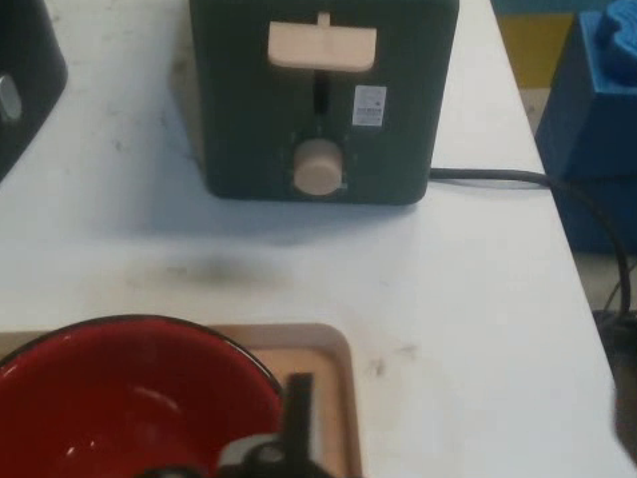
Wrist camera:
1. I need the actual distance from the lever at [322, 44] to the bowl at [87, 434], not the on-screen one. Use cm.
21.4 cm
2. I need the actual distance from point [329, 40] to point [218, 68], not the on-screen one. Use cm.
6.7 cm
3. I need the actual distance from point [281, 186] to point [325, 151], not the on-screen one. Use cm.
4.9 cm
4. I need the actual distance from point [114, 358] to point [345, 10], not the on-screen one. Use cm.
19.6 cm
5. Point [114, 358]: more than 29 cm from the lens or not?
Yes
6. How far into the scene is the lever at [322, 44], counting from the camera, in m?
0.371 m
